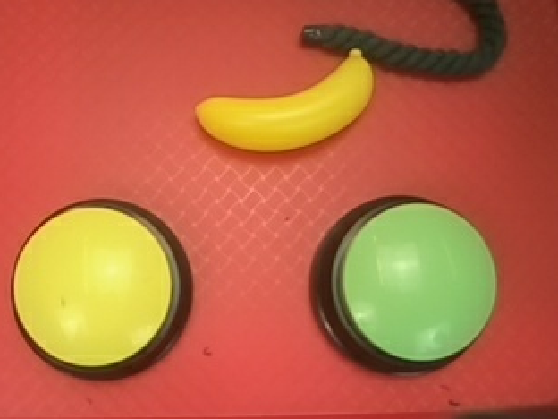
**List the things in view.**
A banana, a yellow button, a green button and a dark rope.

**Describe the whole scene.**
A red surface with a woven-looking texture fills the view. Two round buttons with dark bases, one yellow and one green, sit in the lower part, with a yellow banana above them. A dark twisted rope curves in from the upper right, its end near the banana's stem.

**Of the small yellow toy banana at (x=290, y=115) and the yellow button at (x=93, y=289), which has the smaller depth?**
the yellow button

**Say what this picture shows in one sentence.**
A yellow banana, two round buttons and part of a dark rope are on a red textured surface.

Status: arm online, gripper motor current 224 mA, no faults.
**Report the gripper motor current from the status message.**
The gripper motor current is 224 mA.

